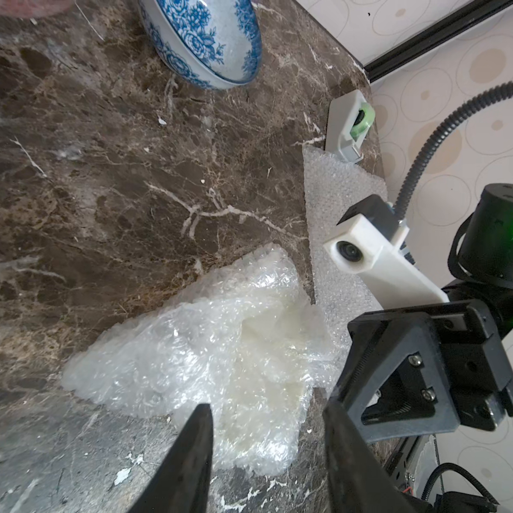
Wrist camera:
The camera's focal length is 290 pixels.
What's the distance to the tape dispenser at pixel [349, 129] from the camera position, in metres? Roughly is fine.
0.45 metres.
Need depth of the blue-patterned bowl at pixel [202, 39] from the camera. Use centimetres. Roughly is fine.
About 28 centimetres.
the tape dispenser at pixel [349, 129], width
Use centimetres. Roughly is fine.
I'd say 7 centimetres.
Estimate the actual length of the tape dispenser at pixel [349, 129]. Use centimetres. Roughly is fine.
About 11 centimetres.
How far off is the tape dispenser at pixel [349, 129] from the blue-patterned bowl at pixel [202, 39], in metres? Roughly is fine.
The distance is about 0.26 metres.
